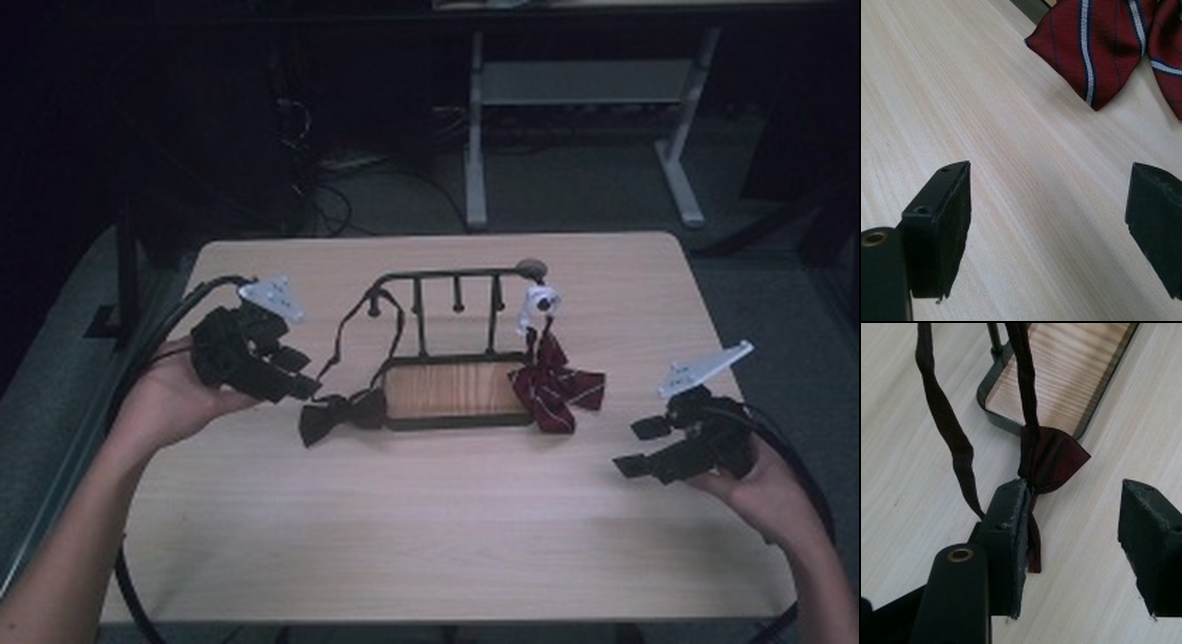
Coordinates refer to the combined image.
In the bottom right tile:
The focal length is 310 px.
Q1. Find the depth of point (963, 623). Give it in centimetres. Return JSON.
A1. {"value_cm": 5.2}

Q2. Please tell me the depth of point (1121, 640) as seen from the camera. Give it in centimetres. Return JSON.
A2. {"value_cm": 23.3}

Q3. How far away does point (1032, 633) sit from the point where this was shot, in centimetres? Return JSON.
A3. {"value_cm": 24.2}

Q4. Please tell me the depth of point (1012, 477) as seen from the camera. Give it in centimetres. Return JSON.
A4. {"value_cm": 27.4}

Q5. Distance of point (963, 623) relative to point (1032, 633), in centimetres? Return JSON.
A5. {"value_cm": 21.3}

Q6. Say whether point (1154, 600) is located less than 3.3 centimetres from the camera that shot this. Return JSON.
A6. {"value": false}

